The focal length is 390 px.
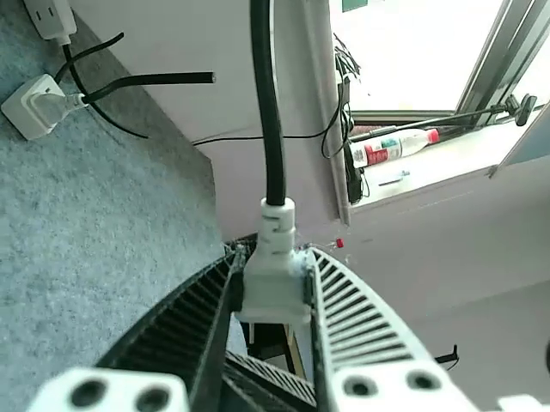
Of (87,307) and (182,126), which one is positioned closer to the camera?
(87,307)

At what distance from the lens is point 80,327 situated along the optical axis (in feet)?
0.977

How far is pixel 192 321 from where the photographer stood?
0.098 m

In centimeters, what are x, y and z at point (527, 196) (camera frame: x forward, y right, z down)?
(131.3, 84.8, -3.4)

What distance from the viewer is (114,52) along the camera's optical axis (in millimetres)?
456

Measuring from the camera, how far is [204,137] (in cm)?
64.6

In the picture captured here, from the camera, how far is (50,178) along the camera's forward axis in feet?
1.063

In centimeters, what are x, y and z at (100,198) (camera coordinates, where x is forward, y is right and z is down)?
(38.8, -17.4, -0.8)

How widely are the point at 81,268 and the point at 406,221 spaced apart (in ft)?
3.645

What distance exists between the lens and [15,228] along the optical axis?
269 mm

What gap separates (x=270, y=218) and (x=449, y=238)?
1490 mm

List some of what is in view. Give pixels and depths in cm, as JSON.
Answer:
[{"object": "white two-prong plug", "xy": [275, 283], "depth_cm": 12.6}]

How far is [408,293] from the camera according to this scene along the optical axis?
5.366 ft

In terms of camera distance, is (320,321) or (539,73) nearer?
(320,321)

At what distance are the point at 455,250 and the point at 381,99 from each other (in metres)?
0.861

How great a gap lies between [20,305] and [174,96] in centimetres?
36.7

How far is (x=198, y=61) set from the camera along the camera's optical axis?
49.6 centimetres

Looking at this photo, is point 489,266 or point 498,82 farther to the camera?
point 489,266
